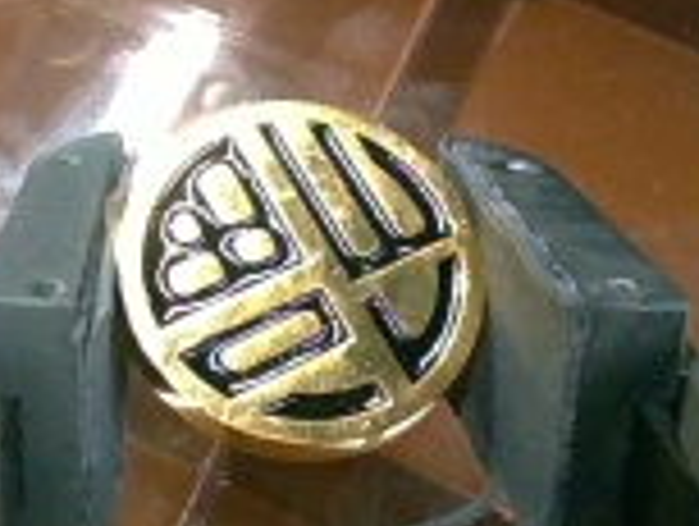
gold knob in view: Yes
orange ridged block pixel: Not in frame
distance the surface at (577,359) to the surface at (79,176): 5 cm
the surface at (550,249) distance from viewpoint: 8 cm
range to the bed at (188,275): Not in frame
